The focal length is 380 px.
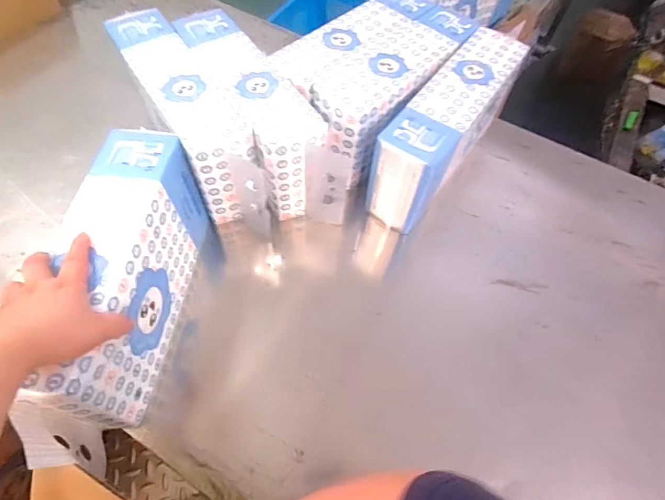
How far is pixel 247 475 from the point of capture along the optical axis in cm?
42.3

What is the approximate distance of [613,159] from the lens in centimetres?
168.5

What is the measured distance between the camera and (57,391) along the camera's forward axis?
312mm

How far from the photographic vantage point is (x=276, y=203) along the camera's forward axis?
1.895 ft

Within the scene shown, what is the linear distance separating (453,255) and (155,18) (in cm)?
60.4

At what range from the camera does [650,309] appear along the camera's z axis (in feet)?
1.880

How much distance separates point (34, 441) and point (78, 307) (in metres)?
0.111

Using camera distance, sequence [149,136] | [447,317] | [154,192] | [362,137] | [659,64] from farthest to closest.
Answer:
[659,64]
[447,317]
[362,137]
[149,136]
[154,192]

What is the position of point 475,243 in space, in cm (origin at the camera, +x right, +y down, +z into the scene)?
(22.5, -0.9, 60.1)

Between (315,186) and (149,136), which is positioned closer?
(149,136)

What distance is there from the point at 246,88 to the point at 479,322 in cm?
48.1

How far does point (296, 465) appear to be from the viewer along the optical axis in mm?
432

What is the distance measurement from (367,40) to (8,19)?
2.558 feet

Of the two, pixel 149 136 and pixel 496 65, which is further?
pixel 496 65

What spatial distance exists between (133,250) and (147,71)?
292mm

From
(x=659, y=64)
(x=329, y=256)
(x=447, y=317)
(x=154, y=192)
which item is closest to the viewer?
(x=154, y=192)

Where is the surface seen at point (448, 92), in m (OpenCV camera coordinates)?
(0.166, -0.224, 0.551)

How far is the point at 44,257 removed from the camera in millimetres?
374

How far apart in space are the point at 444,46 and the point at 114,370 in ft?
2.079

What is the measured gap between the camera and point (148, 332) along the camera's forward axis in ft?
1.429

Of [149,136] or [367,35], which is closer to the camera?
[149,136]

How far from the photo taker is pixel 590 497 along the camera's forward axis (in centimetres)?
43.7

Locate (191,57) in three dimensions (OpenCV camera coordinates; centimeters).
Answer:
(-20.5, -27.8, 55.9)
